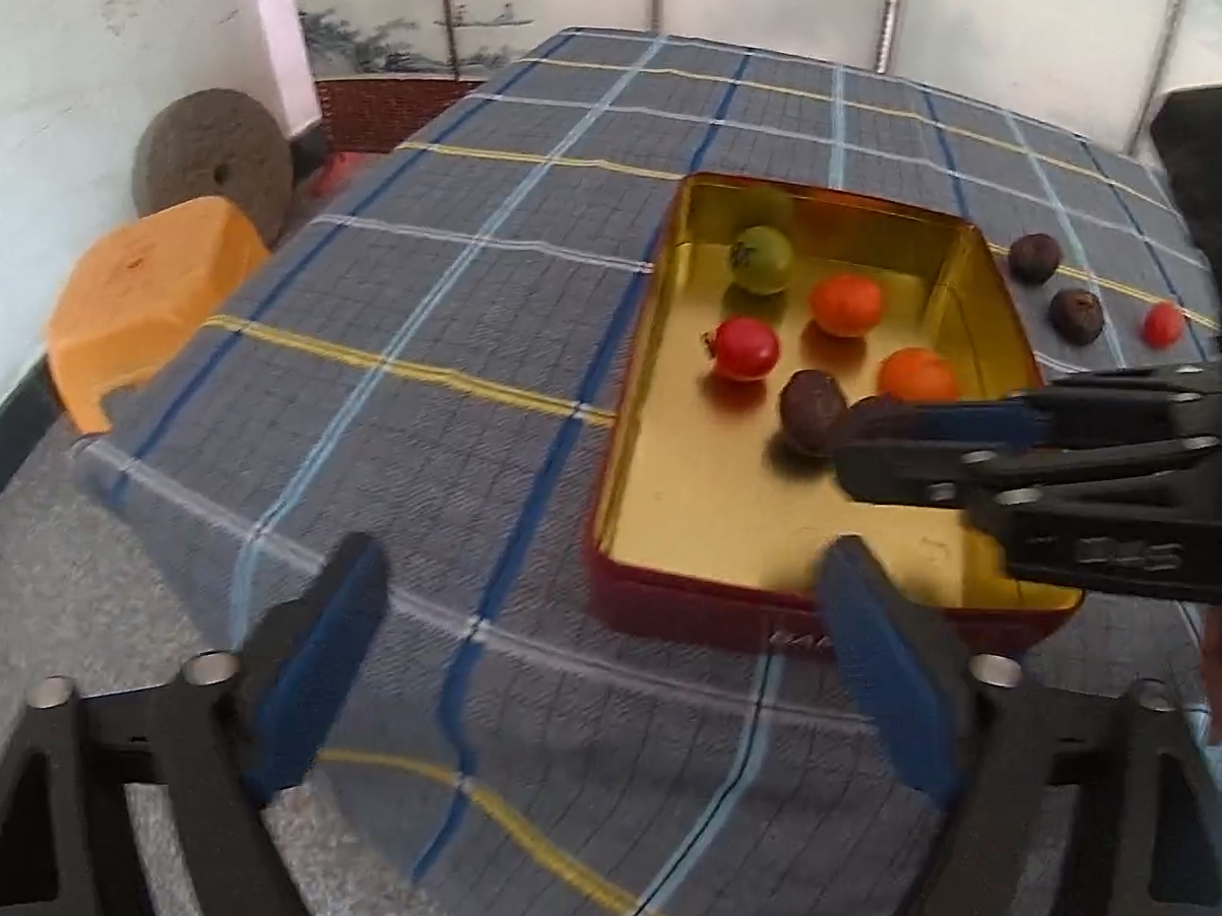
**check: width of the green fruit seen at (759,256) < 2 inches? Return a boolean.**
true

**Could a parallel gripper set to 0.6 inches close around the red fruit seen at (742,347)? Return a boolean.**
false

**What's the camera depth reading for the red fruit seen at (742,347), in inches? Round it. Tell me briefly.**
Estimated at 11 inches.

